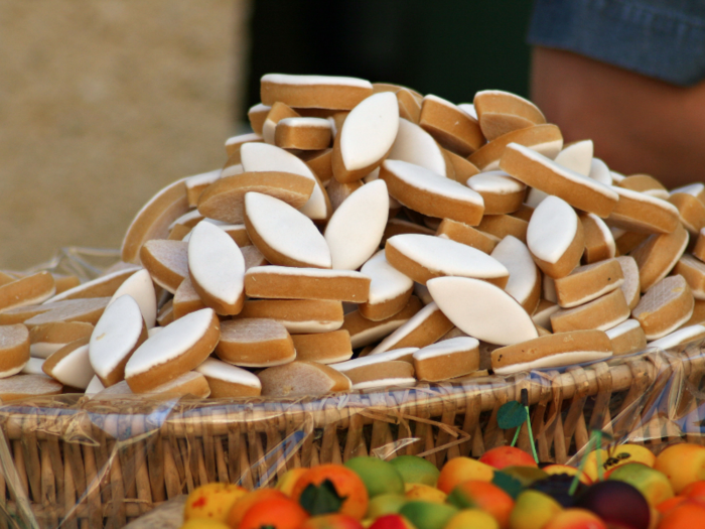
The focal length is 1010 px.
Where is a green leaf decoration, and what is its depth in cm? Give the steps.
Pixel: (321, 499)
Edges: (299, 499), (346, 498)
Apparent size = sqrt((346 - 299)**2 + (499 - 498)**2) = 47 px
True size ~ 1.5 cm
Depth = focal length * true size / apparent size = 1010 * 1.5 / 47 = 32.2 cm
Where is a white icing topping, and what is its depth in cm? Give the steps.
Pixel: (555, 361)
Edges: (494, 370), (611, 353)
Apparent size = sqrt((611 - 494)**2 + (370 - 353)**2) = 118 px
True size ~ 4.9 cm
Depth = focal length * true size / apparent size = 1010 * 4.9 / 118 = 41.9 cm
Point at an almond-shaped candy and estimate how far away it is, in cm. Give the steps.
Pixel: (306, 283)
Edges: (245, 280), (369, 287)
Apparent size = sqrt((369 - 245)**2 + (287 - 280)**2) = 124 px
True size ~ 5.2 cm
Depth = focal length * true size / apparent size = 1010 * 5.2 / 124 = 42.4 cm
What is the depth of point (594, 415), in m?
0.398
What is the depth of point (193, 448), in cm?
37.7
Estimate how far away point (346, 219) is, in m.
0.458
